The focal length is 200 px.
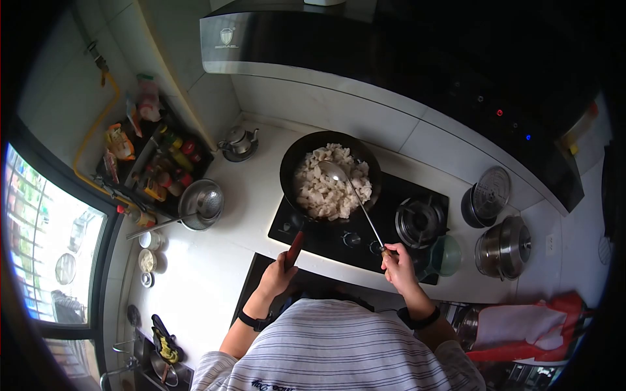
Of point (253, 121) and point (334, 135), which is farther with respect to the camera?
point (253, 121)

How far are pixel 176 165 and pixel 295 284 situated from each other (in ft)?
3.30

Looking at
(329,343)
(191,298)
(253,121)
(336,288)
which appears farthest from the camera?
(336,288)

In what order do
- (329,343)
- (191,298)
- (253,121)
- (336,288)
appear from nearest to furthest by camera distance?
(329,343), (191,298), (253,121), (336,288)

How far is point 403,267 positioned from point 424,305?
0.355 ft

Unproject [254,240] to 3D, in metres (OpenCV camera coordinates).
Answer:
(-0.221, 0.188, 0.741)

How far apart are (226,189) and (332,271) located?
1.842 ft

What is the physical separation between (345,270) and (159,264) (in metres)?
0.82

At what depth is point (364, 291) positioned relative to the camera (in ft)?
3.90

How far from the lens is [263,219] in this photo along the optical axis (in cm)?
78.9

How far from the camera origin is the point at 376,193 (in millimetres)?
640

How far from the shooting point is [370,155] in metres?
0.68

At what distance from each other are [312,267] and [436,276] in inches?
21.11

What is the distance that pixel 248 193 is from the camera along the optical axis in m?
0.84

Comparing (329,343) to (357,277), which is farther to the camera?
(357,277)

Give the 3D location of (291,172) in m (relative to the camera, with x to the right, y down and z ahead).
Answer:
(-0.072, -0.069, 0.692)

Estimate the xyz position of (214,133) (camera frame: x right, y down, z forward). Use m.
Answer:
(-0.421, -0.252, 0.773)

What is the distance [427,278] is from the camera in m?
0.68

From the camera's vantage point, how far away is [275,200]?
2.779ft

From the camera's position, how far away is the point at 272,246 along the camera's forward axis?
2.434ft

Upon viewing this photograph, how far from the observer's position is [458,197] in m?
0.83

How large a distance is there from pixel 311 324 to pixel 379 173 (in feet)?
1.73
